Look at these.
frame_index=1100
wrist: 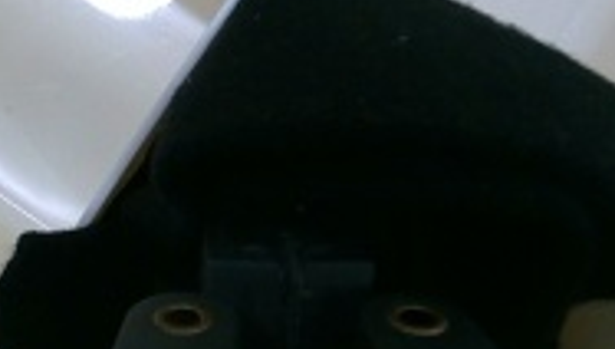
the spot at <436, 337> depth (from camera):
7.0 centimeters
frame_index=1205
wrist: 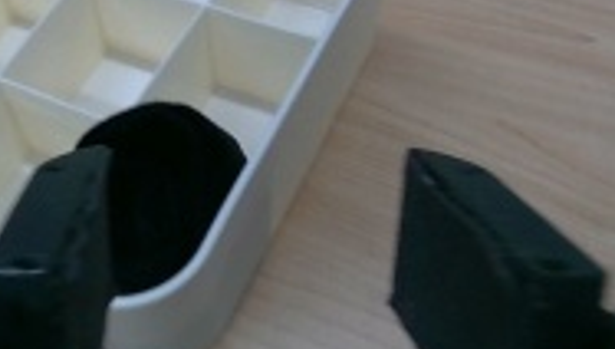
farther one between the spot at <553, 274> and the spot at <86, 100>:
the spot at <86, 100>
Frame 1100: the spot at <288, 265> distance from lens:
8.0 centimeters
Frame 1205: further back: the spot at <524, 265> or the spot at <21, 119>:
the spot at <21, 119>
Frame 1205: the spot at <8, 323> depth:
6.8 centimeters
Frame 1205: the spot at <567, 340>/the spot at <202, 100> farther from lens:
the spot at <202, 100>
